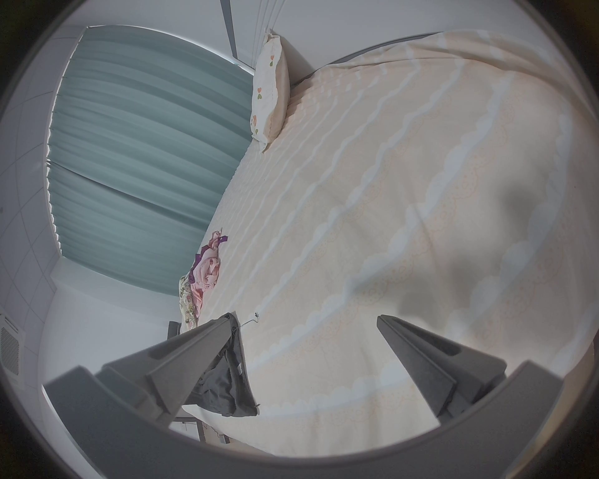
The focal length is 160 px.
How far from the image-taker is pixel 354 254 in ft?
0.483

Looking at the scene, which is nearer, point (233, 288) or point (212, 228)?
point (233, 288)

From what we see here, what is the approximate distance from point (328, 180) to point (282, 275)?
149mm

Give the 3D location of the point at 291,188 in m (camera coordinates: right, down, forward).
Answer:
(-0.015, -0.096, 0.293)

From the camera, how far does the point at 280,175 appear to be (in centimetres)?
35.4

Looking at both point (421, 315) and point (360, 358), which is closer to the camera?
point (421, 315)

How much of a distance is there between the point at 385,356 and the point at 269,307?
0.177m

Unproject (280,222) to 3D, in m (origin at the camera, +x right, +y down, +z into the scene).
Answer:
(-0.034, -0.031, 0.283)

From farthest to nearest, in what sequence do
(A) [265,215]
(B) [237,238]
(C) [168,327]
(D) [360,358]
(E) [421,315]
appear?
(C) [168,327], (B) [237,238], (A) [265,215], (D) [360,358], (E) [421,315]

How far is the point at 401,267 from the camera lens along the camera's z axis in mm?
109

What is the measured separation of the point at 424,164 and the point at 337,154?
5.20 inches

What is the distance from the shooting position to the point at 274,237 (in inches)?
11.11

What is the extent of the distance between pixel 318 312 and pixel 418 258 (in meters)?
0.108

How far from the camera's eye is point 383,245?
12.6cm

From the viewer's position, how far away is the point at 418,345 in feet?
0.175

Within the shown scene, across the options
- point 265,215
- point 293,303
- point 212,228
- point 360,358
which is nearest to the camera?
point 360,358

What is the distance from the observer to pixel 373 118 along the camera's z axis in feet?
0.583

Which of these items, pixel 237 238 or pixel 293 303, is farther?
pixel 237 238

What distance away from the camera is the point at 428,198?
0.105m

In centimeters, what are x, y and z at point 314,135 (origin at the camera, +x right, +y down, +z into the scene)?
(3.1, -21.2, 29.3)

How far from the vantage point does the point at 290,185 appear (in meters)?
0.298

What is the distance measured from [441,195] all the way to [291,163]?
0.965ft

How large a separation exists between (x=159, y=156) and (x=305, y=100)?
1.519 m
